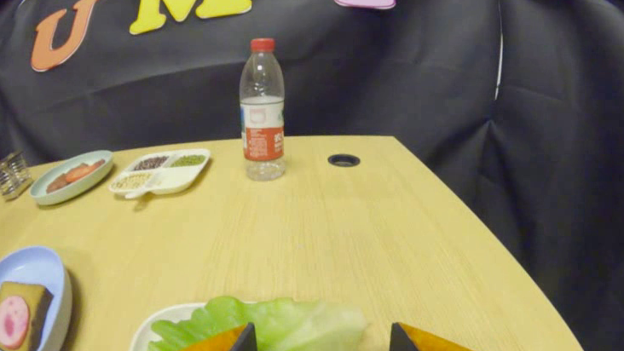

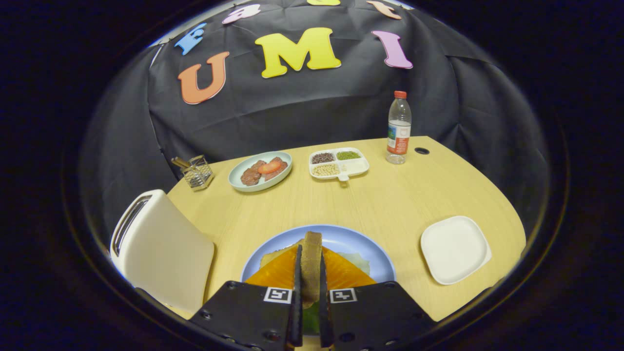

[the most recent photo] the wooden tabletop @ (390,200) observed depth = 29.7 centimetres
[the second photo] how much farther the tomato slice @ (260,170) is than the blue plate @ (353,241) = 23.0 centimetres
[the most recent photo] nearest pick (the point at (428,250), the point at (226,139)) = The point at (428,250)
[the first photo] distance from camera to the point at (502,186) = 65.8 centimetres
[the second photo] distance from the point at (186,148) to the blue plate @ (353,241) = 91.7 centimetres
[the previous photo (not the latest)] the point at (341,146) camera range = 57.3 centimetres
